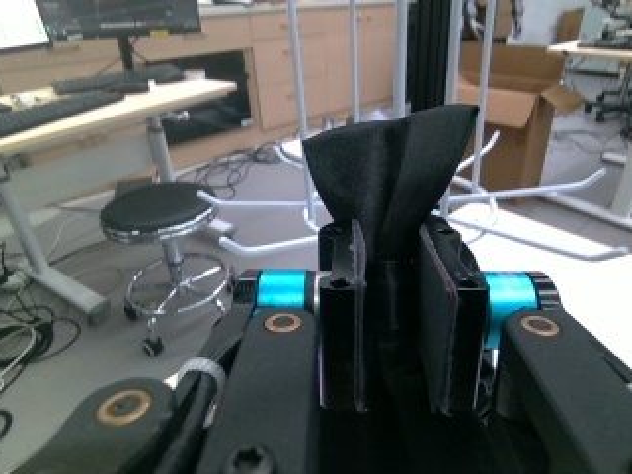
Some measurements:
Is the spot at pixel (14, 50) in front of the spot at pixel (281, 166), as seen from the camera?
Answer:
Yes.
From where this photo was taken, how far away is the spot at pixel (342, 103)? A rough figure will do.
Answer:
The camera is 11 ft from the spot at pixel (342, 103).
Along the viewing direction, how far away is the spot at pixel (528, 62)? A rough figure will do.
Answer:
It's about 6 ft away.
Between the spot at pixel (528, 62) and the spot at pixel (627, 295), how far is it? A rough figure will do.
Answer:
About 6 ft, straight-line.
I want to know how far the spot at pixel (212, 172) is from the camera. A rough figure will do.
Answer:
Estimated at 9 ft.
